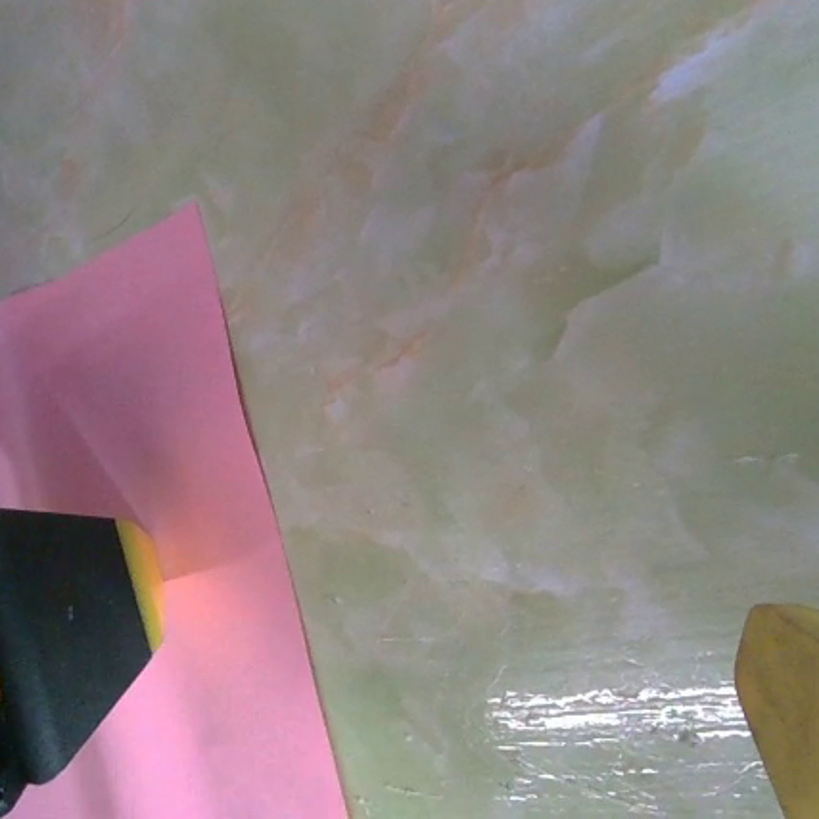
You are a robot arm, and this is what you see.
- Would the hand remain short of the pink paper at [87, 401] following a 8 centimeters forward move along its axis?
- Yes.
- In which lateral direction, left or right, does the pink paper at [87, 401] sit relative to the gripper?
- Left.
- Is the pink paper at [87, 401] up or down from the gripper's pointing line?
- Down.
